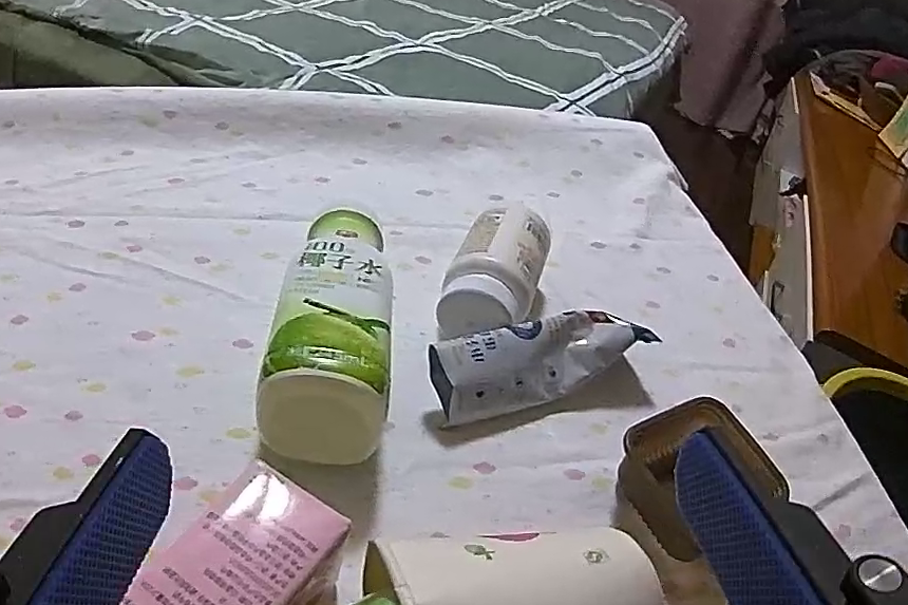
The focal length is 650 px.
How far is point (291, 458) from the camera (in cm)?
26.5
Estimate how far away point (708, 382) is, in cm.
34.4
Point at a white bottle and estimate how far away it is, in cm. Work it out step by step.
Pixel: (496, 266)
Edges: (451, 263), (538, 284)
Size in the image = sqrt((538 - 451)^2 + (284 - 263)^2) = 89 px
Physical size: about 4.6 cm
Distance from the camera = focal length * physical size / size in the image = 650 * 4.6 / 89 = 33.6 cm
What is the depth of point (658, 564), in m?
0.25
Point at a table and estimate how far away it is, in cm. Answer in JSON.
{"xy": [53, 224], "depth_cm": 35.7}
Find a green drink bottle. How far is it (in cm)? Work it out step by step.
Pixel: (333, 319)
Edges: (269, 330), (390, 342)
Size in the image = sqrt((390 - 269)^2 + (342 - 330)^2) = 122 px
Physical size: about 4.8 cm
Distance from the camera = focal length * physical size / size in the image = 650 * 4.8 / 122 = 25.6 cm
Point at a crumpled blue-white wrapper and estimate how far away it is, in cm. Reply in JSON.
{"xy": [528, 361], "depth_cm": 30.3}
